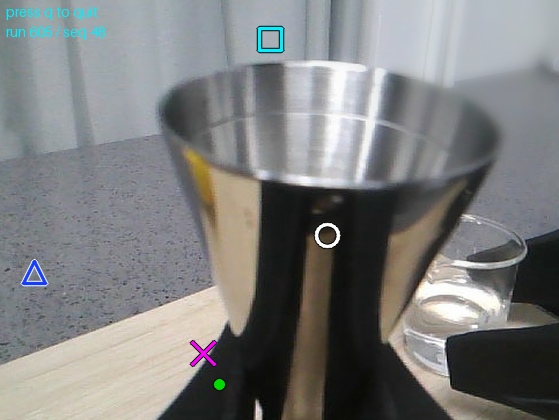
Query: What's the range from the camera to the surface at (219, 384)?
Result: approx. 0.081 metres
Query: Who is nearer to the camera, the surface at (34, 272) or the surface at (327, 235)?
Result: the surface at (327, 235)
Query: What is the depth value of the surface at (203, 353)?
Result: approx. 0.277 metres
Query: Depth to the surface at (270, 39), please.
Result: approx. 0.701 metres
